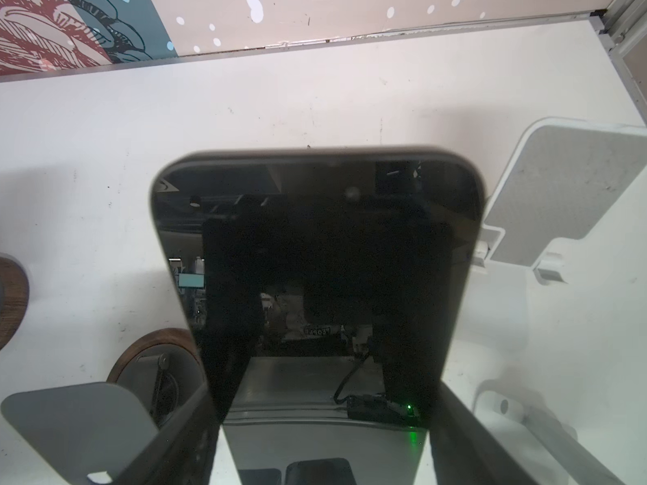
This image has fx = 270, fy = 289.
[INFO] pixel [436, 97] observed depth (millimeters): 294
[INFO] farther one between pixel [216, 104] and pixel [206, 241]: pixel [216, 104]
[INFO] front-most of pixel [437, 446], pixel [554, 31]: pixel [437, 446]
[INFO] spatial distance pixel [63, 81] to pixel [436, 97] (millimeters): 435
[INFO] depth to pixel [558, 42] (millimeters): 310
